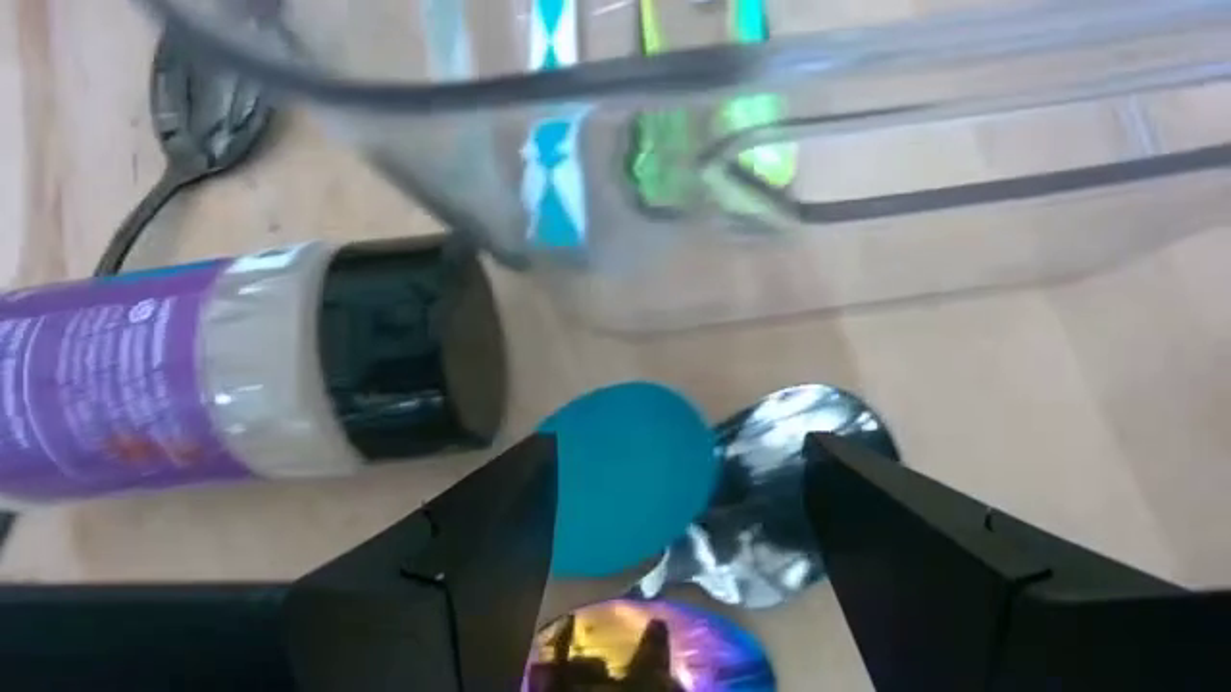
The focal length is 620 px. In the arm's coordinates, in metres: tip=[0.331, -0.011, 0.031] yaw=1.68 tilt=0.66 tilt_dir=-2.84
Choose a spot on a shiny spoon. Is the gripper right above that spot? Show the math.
Shiny spoon: pixel (774, 446)
Where the gripper would land: (681, 460)
Offset right in the image: about 0.017 m
Offset up in the image: about 0.003 m
Image right, in the arm's axes = (cos(yaw), sin(yaw)) = (cos(1.68), sin(1.68)) = (-0.109, 0.994)
Image up, in the arm's axes = (-sin(yaw), cos(yaw)) = (-0.994, -0.109)
Move = offset right * image right + offset up * image up = 0.017 * (-0.109, 0.994) + 0.003 * (-0.994, -0.109) = (-0.005, 0.017) m
Target = tip + move = (0.331, -0.011) + (-0.005, 0.017) = (0.326, 0.006) m
Distance to move = sqrt((-0.005)^2 + 0.017^2) = 0.018 m
Lined up (within 0.02 m)? 0.018 < 0.02, so yes
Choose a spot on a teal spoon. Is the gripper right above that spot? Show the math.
Teal spoon: pixel (620, 502)
Where the gripper would land: (681, 460)
Offset right in the image: about -0.012 m
Offset up in the image: about -0.008 m
Image right, in the arm's axes = (cos(yaw), sin(yaw)) = (cos(1.68), sin(1.68)) = (-0.109, 0.994)
Image up, in the arm's axes = (-sin(yaw), cos(yaw)) = (-0.994, -0.109)
Move = offset right * image right + offset up * image up = -0.012 * (-0.109, 0.994) + (-0.008) * (-0.994, -0.109) = (0.009, -0.011) m
Target = tip + move = (0.331, -0.011) + (0.009, -0.011) = (0.340, -0.022) m
Distance to move = sqrt(0.009^2 + (-0.011)^2) = 0.014 m
Lined up (within 0.02 m)? 0.014 < 0.02, so yes
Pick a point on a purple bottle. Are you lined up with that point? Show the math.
Purple bottle: pixel (229, 385)
Where the gripper would land: (681, 460)
Offset right in the image: about -0.076 m
Offset up in the image: about 0.011 m
Image right, in the arm's axes = (cos(yaw), sin(yaw)) = (cos(1.68), sin(1.68)) = (-0.109, 0.994)
Image up, in the arm's axes = (-sin(yaw), cos(yaw)) = (-0.994, -0.109)
Move = offset right * image right + offset up * image up = -0.076 * (-0.109, 0.994) + 0.011 * (-0.994, -0.109) = (-0.003, -0.077) m
Target = tip + move = (0.331, -0.011) + (-0.003, -0.077) = (0.328, -0.088) m
Distance to move = sqrt((-0.003)^2 + (-0.077)^2) = 0.077 m
Lined up (within 0.02 m)? 0.077 >= 0.02, so no
